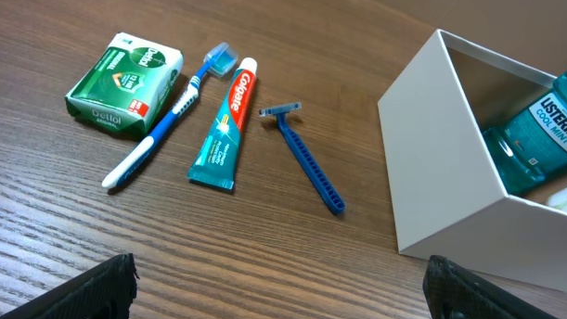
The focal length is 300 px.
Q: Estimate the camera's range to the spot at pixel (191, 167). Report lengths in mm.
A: 227
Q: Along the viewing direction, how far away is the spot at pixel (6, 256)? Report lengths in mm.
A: 163
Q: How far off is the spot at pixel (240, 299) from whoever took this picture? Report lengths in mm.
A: 190
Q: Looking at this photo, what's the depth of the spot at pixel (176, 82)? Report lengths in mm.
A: 277
